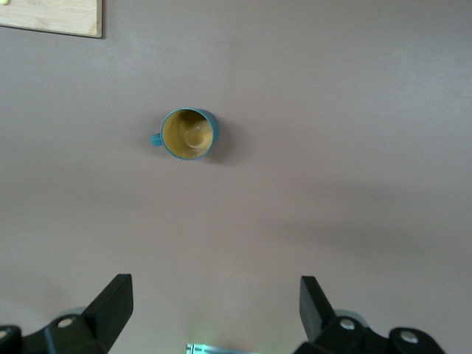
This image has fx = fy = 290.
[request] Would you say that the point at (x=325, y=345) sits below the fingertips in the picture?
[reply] Yes.
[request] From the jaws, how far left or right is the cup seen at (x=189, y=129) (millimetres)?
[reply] 75 mm to the left, more or less.
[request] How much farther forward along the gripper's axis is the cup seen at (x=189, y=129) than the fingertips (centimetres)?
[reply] 38 cm or so.
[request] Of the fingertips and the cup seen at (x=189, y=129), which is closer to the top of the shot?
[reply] The cup seen at (x=189, y=129) is closer to the top edge than the fingertips.
